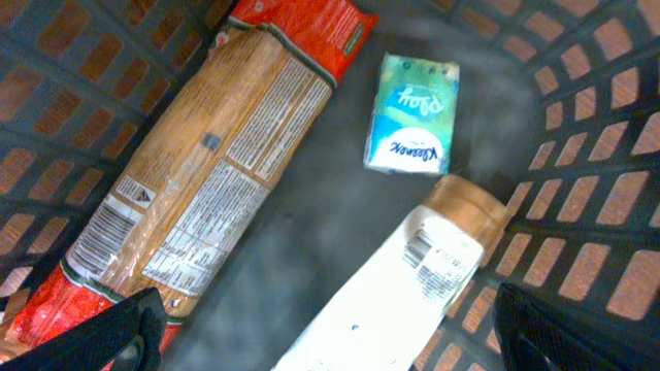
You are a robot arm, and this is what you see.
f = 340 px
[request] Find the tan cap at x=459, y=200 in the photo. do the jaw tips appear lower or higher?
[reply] Lower
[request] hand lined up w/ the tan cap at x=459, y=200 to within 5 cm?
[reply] No
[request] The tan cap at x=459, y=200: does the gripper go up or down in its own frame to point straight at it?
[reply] down
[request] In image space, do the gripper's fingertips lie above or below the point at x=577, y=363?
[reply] Above
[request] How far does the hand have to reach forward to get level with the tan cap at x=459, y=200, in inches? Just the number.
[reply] 4.1
